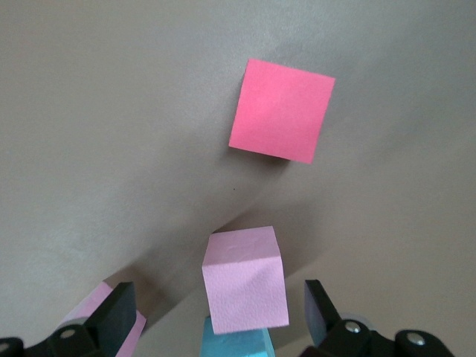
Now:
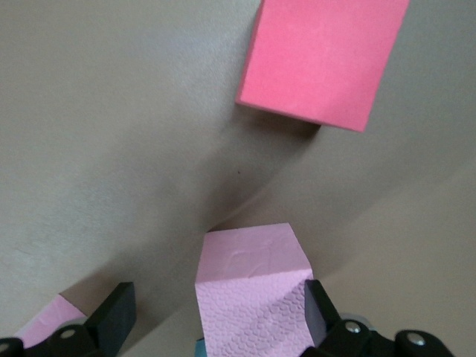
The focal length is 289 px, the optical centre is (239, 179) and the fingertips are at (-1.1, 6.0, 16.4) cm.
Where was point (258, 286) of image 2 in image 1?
[244, 268]
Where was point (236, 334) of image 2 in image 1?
[230, 302]
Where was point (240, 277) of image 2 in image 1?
[232, 262]
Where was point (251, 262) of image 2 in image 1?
[241, 252]
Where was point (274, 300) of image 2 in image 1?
[255, 278]
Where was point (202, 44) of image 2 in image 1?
[205, 99]
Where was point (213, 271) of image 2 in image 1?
[214, 258]
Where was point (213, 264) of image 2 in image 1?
[214, 254]
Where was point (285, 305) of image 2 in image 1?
[263, 281]
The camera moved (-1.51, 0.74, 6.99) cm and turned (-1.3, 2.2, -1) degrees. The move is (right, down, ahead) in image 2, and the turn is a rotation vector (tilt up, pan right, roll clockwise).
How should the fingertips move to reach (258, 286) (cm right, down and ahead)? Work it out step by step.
Match in image 1: (244, 268)
Lens distortion: small
Without the rotation = (244, 268) rotated by (1.3, -2.2, 1) degrees = (231, 261)
Shift in x = 231 - 258 = -27 px
Pixels from centre = 231 - 239 = -8 px
Depth = (focal length * move right - pixels from centre * move ahead) / shift = (289 * (-1.51) - (-8) * 6.99) / (-27) = (-436.39 - (-55.92)) / (-27) = -380.47 / (-27) = 14.1 cm
Right of the camera = (x - centre x) * depth / focal length = (258 - 239) * 14.1 / 289 = 0.9 cm
Down from the camera = (y - centre y) * depth / focal length = (286 - 179) * 14.1 / 289 = 5.2 cm
Offset = (right, down, depth) - fingertips = (0.9, 5.2, 14.1) - (-1.1, 6.0, 16.4) = (2.0, -0.8, -2.3) cm
Would closing now pinch that exact spot? yes
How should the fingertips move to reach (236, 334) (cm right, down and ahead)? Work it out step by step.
Match in image 1: (230, 302)
Lens distortion: small
Without the rotation = (230, 302) rotated by (1.3, -2.2, 1) degrees = (217, 294)
Shift in y = 294 - 334 = -40 px
Pixels from centre = 294 - 179 = 115 px
Depth = (focal length * move down - pixels from centre * move ahead) / shift = (289 * 0.74 - 115 * 6.99) / (-40) = (213.86 - 803.85) / (-40) = -589.99 / (-40) = 14.7 cm
Right of the camera = (x - centre x) * depth / focal length = (236 - 239) * 14.7 / 289 = -0.2 cm
Down from the camera = (y - centre y) * depth / focal length = (334 - 179) * 14.7 / 289 = 7.9 cm
Offset = (right, down, depth) - fingertips = (-0.2, 7.9, 14.7) - (-1.1, 6.0, 16.4) = (0.9, 1.9, -1.7) cm
Would closing now pinch that exact spot? no
